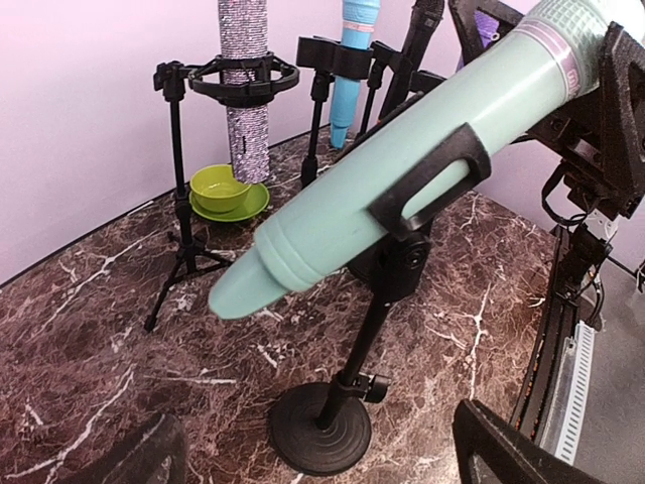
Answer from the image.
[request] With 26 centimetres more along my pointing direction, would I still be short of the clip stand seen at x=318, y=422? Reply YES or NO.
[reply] NO
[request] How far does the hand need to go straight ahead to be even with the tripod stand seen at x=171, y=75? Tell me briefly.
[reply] 25.9 centimetres ahead.
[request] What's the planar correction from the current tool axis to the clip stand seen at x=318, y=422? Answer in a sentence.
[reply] Move 0.1 centimetres to the right and 22.5 centimetres down.
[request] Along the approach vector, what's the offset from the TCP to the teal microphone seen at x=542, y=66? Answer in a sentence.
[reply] It's 4.4 centimetres.
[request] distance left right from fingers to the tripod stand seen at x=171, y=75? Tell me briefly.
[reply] Approximately 13.9 centimetres to the left.
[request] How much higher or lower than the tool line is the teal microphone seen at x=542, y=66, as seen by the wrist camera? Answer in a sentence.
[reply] That's 10.6 centimetres up, gripper frame.
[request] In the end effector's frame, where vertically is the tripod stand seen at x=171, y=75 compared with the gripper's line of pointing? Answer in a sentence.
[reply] Nudge it 11.8 centimetres up.
